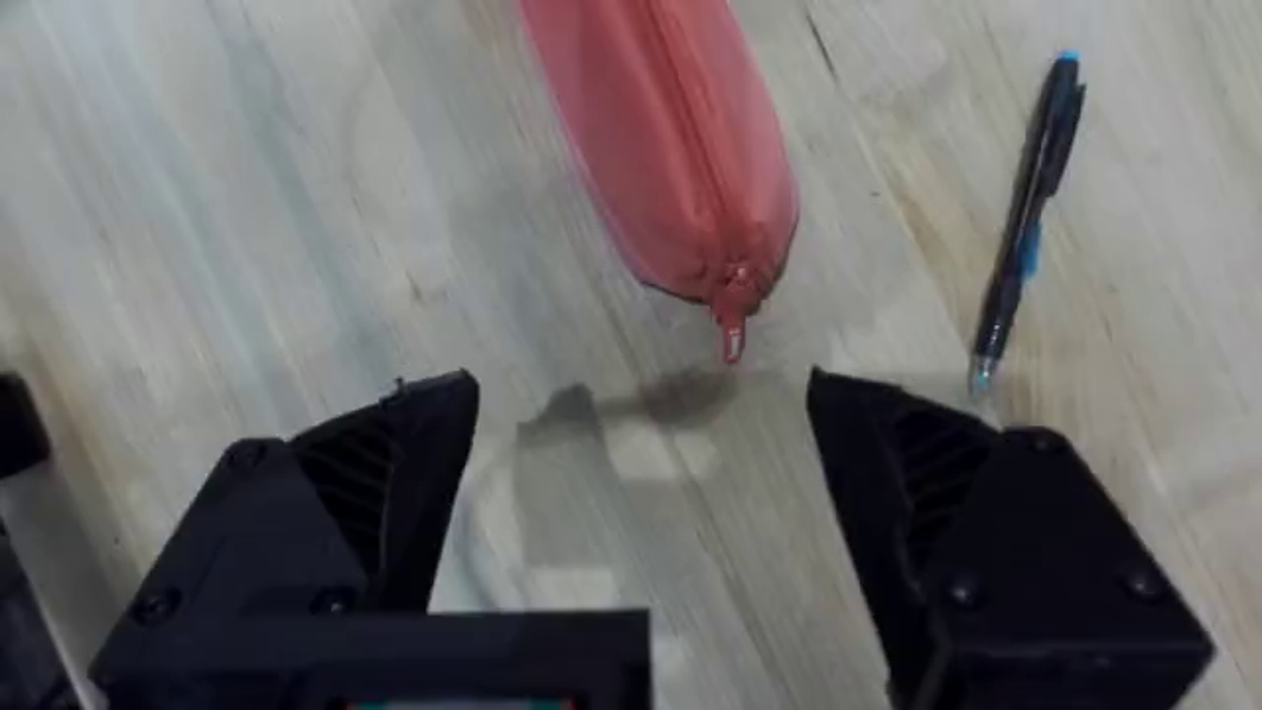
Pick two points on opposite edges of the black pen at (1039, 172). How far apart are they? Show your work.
Actual span: about 14.5 cm
Endpoints: (977, 390), (1074, 51)
Span in the image = sqrt((1074 - 977)^2 + (390 - 51)^2) = 353 px
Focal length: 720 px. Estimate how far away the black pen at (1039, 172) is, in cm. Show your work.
Distance from the camera = focal length * actual span / span in the image = 720 * 14.5 / 353 = 29.6 cm
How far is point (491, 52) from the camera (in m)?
0.327
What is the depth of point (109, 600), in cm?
34.9
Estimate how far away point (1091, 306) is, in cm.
30.6
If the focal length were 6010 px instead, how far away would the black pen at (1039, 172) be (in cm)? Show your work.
Distance from the camera = focal length * actual span / span in the image = 6010 * 14.5 / 353 = 246.9 cm
